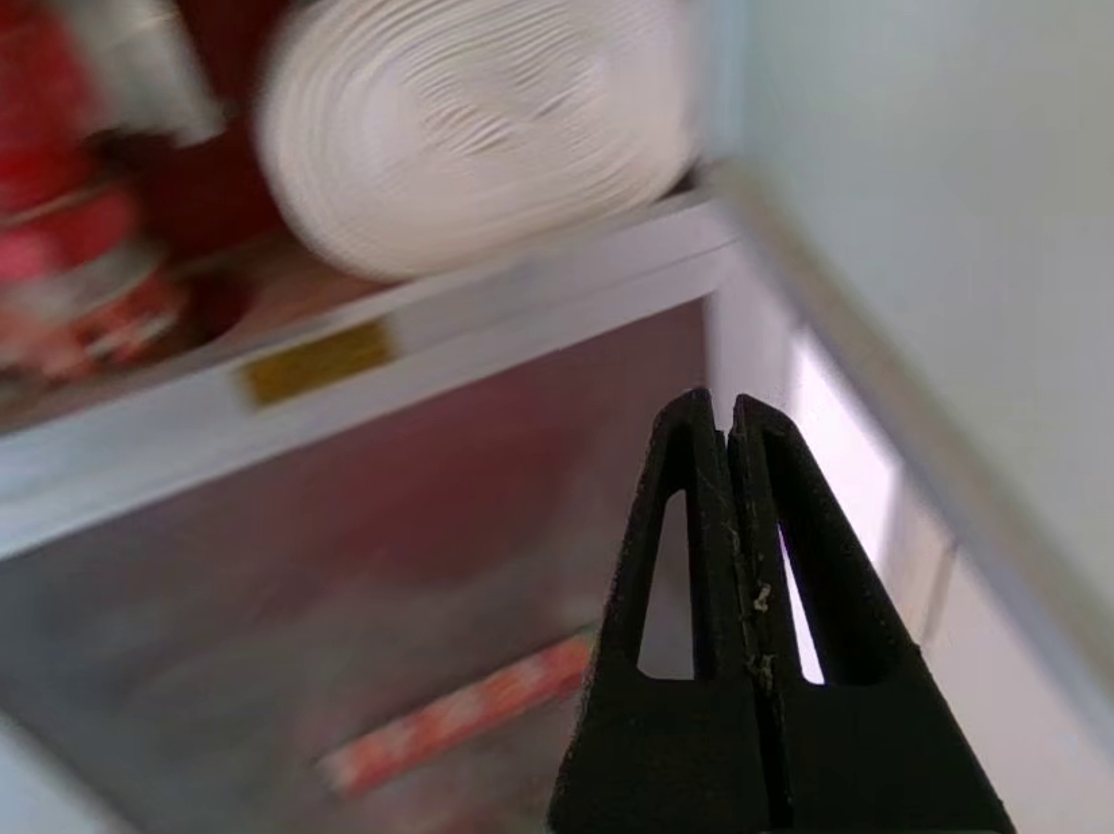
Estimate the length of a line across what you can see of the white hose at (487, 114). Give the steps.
True size: about 26.3 cm
Opposite edges: (259, 123), (691, 106)
Size in pixels = sqrt((691 - 259)^2 + (123 - 106)^2) = 432 px
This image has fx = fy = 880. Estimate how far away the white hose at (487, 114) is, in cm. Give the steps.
Distance = focal length * true size / size in pixels = 880 * 26.3 / 432 = 53.6 cm
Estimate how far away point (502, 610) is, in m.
0.76
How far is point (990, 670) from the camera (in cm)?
68.2
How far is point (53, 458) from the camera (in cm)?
50.1
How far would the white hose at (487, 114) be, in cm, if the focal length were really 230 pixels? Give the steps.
Distance = focal length * true size / size in pixels = 230 * 26.3 / 432 = 14.0 cm
